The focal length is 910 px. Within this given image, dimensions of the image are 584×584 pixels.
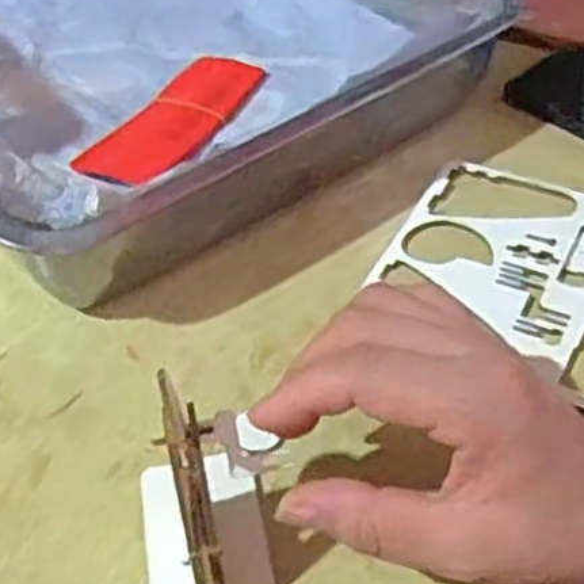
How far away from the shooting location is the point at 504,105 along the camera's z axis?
576mm

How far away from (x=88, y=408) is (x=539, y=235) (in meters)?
0.242

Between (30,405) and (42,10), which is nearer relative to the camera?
(30,405)

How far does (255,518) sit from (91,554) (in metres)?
0.064

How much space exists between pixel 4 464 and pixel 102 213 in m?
0.115

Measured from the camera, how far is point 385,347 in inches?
12.12

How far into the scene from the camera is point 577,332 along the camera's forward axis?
42.9 centimetres

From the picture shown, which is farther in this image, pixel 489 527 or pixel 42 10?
pixel 42 10

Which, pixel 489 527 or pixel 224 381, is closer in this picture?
pixel 489 527

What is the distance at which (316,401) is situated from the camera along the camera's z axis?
308 millimetres

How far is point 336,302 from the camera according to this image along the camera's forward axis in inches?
17.90

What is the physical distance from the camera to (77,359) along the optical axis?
430 millimetres

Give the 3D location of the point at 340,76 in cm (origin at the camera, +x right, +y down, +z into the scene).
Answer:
(3.1, -13.9, 58.3)

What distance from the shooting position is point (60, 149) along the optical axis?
0.539 m

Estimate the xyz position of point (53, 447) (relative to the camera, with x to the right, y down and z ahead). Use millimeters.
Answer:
(-101, 66, 393)

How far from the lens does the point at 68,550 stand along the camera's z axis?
35.8cm

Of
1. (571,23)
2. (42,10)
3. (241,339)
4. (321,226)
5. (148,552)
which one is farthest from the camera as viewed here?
(42,10)

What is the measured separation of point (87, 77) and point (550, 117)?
0.303m

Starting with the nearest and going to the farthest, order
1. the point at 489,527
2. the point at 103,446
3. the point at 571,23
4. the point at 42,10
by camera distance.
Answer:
the point at 489,527 → the point at 103,446 → the point at 571,23 → the point at 42,10

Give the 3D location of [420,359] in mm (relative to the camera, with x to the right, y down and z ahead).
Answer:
(42, 22, 302)

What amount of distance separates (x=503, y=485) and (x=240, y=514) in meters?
0.113

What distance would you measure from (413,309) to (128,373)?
0.151 m

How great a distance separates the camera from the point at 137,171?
20.30 inches
